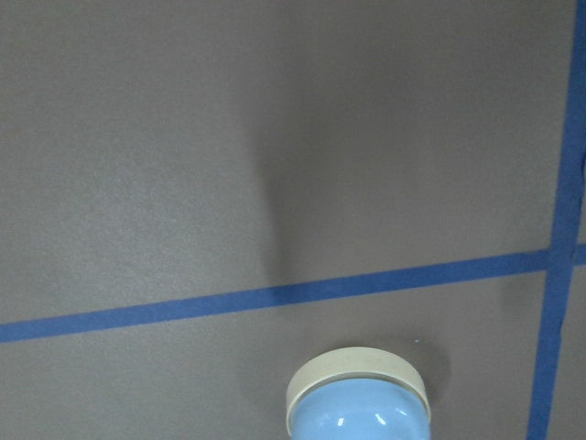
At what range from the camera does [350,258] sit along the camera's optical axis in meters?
0.175

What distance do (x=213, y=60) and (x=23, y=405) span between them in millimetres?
201

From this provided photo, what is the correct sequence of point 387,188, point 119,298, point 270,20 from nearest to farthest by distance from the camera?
1. point 270,20
2. point 387,188
3. point 119,298

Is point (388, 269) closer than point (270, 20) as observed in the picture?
No

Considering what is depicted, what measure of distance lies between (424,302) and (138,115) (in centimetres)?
13.7

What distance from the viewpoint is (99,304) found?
0.621 feet

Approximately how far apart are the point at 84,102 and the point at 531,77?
15.1 cm

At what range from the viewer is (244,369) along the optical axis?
0.203m

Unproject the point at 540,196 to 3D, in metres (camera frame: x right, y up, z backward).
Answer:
(0.094, 0.010, -0.161)

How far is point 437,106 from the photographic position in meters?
0.146

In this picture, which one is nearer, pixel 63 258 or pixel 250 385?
pixel 63 258

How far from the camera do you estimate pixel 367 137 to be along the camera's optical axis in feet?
0.498

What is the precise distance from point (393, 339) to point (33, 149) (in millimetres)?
166

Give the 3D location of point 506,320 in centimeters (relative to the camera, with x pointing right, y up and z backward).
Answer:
(9.4, -4.3, -18.7)

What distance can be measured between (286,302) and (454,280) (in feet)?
0.236

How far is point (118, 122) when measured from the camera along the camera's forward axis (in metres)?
0.150

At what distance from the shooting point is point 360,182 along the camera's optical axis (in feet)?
0.524

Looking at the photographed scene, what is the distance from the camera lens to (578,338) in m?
0.192

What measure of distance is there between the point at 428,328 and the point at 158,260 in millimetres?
121

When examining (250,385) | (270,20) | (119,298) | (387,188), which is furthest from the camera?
(250,385)

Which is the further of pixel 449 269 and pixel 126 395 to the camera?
pixel 126 395

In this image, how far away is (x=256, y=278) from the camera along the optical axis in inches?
7.08

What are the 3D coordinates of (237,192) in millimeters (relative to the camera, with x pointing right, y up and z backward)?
(-21, 11, -161)
